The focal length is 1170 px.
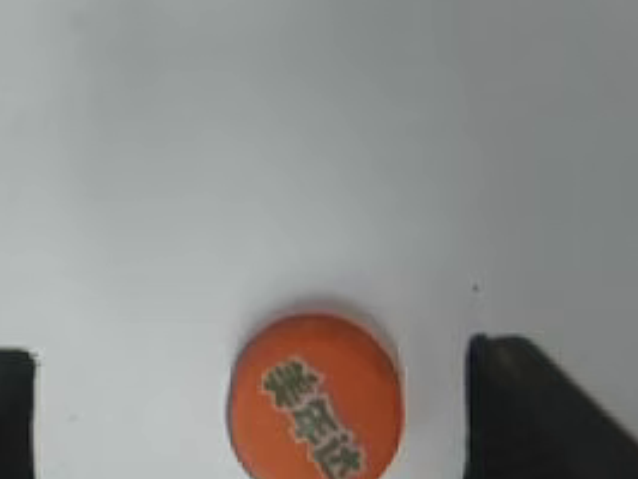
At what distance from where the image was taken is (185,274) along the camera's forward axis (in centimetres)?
19.8

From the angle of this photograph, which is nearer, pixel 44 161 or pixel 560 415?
pixel 560 415

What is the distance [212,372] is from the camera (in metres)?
0.202

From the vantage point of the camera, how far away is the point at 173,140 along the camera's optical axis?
19.2 cm

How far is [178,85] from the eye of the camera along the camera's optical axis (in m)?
0.190

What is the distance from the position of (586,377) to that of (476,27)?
6.1 centimetres

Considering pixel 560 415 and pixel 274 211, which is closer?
pixel 560 415

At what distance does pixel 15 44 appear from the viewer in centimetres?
18.9

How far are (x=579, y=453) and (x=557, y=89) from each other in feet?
0.339

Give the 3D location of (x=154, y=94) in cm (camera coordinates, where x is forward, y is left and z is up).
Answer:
(19.1, 2.7, 2.4)

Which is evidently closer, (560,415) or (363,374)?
(560,415)

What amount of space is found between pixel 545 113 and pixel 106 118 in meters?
0.071

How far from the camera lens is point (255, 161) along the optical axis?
0.633 ft

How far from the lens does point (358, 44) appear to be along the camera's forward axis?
0.617 ft

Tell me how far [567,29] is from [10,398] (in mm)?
115

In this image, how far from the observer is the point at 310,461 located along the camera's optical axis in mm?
192

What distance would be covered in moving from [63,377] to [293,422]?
0.138ft

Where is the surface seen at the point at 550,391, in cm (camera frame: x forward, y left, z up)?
(10.6, -2.0, -1.3)

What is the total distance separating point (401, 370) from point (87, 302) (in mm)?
54

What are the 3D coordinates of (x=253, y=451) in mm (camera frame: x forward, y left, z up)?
(192, 11, -34)

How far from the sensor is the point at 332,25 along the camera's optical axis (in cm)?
18.7
